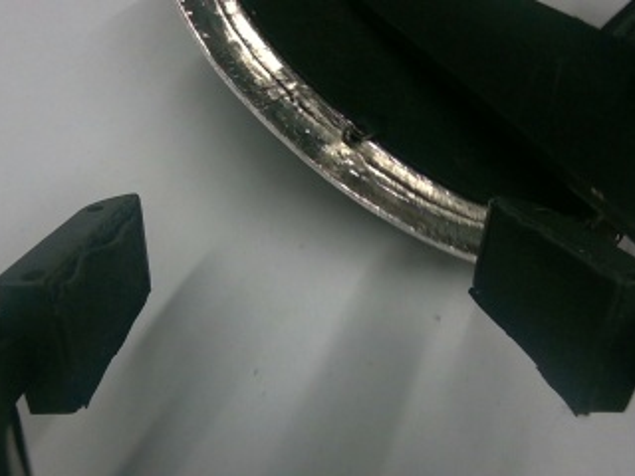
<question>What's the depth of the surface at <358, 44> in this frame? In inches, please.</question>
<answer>4.6 inches</answer>
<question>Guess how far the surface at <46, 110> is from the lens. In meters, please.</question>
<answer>0.129 meters</answer>
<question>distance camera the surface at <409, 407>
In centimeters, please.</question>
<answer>11.0 centimeters</answer>
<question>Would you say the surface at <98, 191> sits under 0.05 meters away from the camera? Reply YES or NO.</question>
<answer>NO</answer>
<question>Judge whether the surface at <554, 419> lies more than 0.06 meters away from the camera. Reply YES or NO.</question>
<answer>YES</answer>
